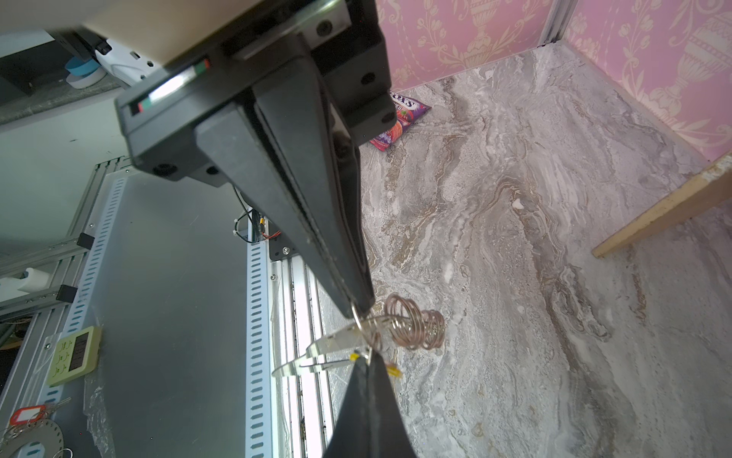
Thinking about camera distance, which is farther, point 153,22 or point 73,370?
point 73,370

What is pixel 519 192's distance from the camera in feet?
1.572

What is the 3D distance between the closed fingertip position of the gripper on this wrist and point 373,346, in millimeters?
8

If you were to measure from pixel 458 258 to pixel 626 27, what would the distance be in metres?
0.591

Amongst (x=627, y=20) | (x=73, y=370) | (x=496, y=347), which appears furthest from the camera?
(x=627, y=20)

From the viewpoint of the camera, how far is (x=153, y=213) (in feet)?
1.981

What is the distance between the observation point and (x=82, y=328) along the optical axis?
19.42 inches

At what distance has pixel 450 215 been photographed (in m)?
0.480

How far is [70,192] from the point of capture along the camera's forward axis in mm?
692

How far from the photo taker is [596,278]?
392 mm

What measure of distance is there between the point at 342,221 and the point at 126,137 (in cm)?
8.0

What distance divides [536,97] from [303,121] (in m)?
0.681

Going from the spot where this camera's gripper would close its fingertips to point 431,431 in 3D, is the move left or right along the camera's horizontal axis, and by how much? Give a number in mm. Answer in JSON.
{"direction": "right", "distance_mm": 84}

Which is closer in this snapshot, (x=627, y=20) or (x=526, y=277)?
(x=526, y=277)

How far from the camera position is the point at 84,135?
0.685 meters

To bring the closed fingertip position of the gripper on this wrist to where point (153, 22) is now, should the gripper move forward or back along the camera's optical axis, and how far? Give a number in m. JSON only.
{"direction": "back", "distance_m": 0.021}

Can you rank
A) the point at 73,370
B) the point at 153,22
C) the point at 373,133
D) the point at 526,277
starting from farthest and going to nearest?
1. the point at 73,370
2. the point at 526,277
3. the point at 373,133
4. the point at 153,22

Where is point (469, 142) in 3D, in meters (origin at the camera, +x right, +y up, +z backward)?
(0.216, 0.161, -0.551)

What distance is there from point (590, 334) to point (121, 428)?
71.7 centimetres

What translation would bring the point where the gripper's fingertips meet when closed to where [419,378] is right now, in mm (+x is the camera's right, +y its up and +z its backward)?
(75, -158, -275)

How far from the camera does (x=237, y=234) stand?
53.5cm

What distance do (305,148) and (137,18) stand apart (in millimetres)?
53

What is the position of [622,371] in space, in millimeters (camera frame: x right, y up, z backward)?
(333, -182, -336)

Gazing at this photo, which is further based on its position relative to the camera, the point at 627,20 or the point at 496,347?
the point at 627,20

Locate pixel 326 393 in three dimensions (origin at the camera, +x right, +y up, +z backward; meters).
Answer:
(-0.062, -0.236, -0.381)

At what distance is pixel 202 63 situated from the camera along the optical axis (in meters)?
0.087

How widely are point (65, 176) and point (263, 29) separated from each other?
104.6 centimetres
